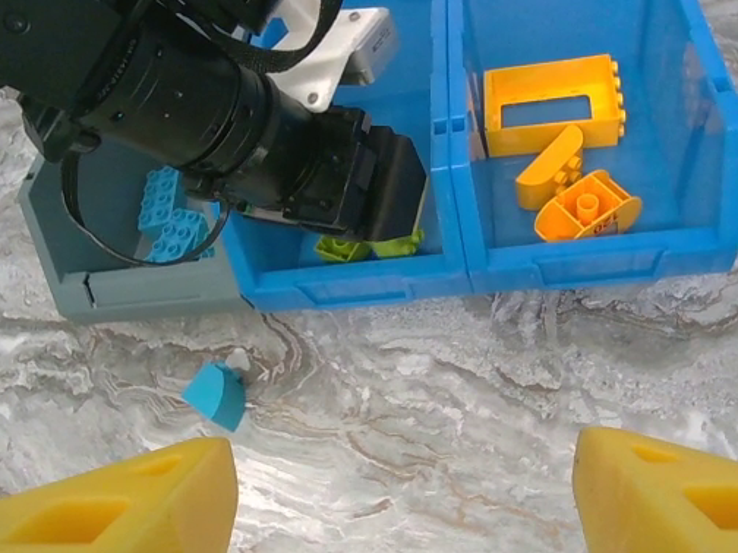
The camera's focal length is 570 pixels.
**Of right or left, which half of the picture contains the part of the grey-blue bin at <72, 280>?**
Left.

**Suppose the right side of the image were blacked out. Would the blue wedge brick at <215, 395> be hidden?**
No.

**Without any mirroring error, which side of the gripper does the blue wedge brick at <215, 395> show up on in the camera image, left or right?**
Left.

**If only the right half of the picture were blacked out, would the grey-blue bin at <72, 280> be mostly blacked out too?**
No.

